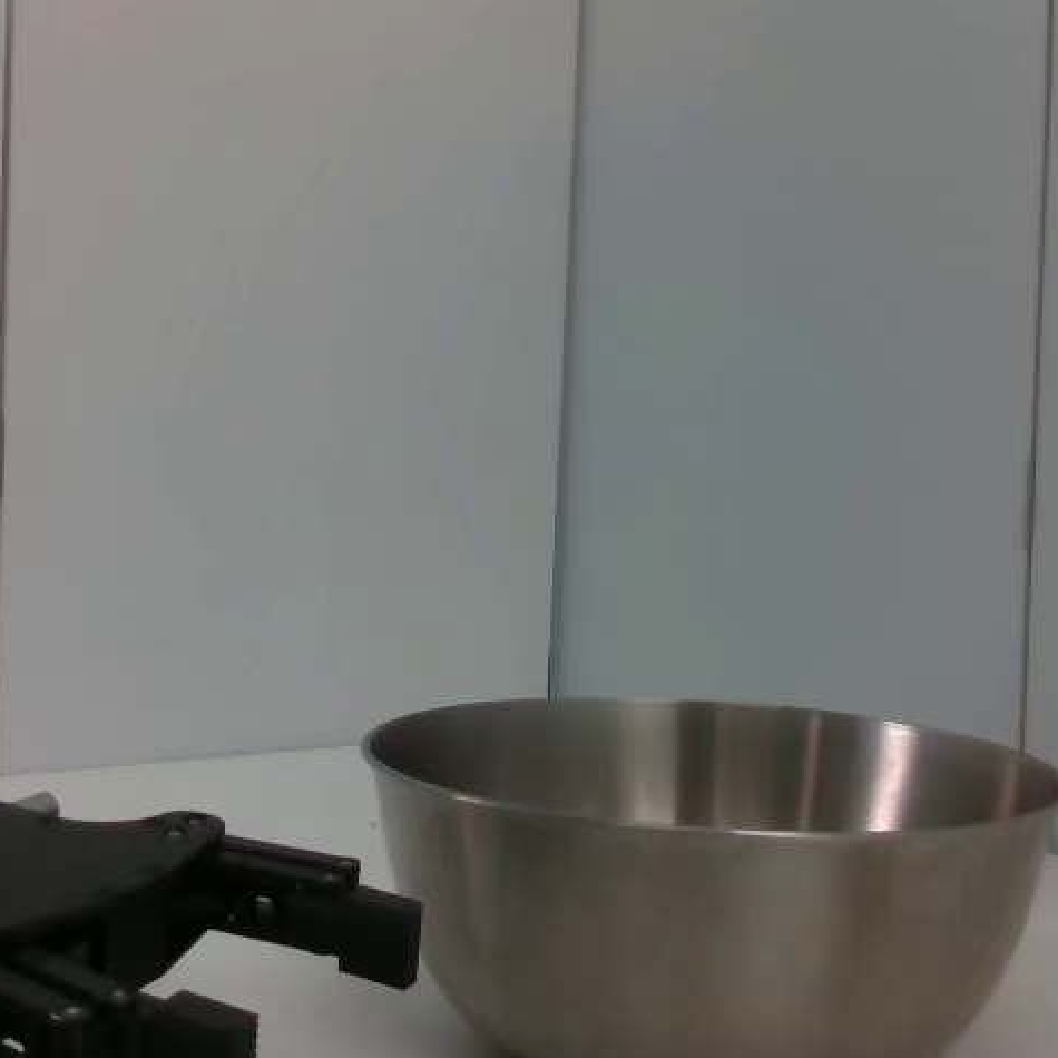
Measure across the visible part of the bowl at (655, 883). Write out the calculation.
Actual span ≈ 19.4 cm
Opposite edges: (397, 883), (1034, 883)
Apparent span = 1034 - 397 = 637 px
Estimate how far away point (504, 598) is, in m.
1.011
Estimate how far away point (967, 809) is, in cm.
48.2
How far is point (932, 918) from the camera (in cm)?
37.6
